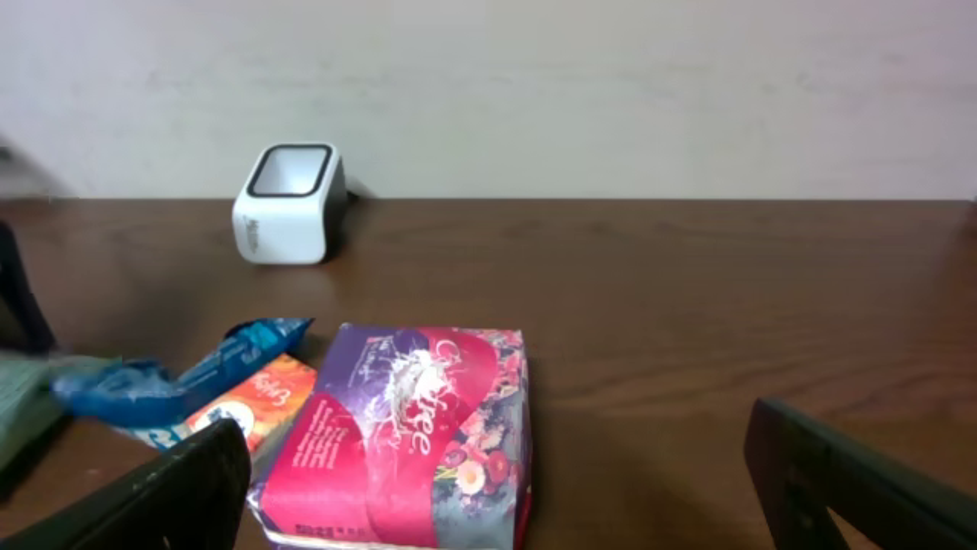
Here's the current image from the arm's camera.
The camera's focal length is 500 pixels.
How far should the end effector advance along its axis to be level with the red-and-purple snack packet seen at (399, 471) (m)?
0.090
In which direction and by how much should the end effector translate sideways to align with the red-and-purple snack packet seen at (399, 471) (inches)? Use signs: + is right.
-1.5
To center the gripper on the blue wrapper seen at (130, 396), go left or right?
left
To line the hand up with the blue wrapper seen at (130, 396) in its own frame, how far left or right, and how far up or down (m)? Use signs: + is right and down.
[-0.197, 0.104]
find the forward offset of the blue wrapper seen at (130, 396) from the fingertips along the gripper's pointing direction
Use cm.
14.6
